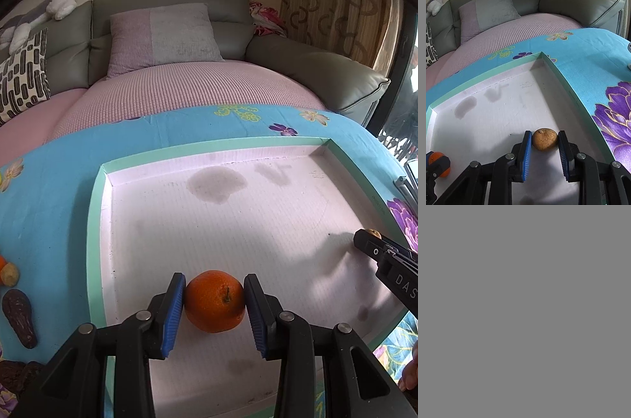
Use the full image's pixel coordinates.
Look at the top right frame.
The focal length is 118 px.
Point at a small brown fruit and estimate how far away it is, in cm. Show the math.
Location: (544, 141)
Opposite edges: (545, 128), (545, 151)
Apparent span = 151 - 128 = 23 px
Physical span ≈ 2.3 cm
Depth = focal length * physical span / apparent span = 118 * 2.3 / 23 = 11.8 cm
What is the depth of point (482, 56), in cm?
34.3
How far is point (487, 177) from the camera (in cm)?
6.2
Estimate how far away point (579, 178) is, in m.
0.065
